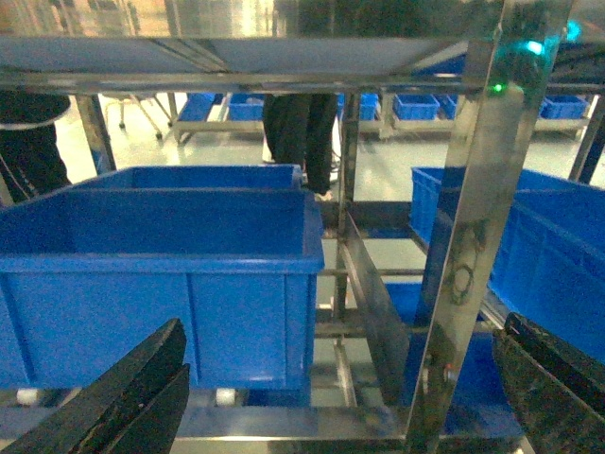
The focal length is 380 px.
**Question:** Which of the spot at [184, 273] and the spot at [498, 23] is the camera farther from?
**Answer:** the spot at [184, 273]

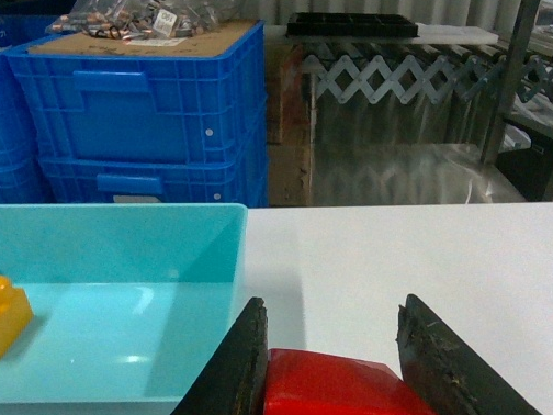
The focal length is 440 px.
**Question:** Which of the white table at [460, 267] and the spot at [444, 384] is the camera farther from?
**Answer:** the white table at [460, 267]

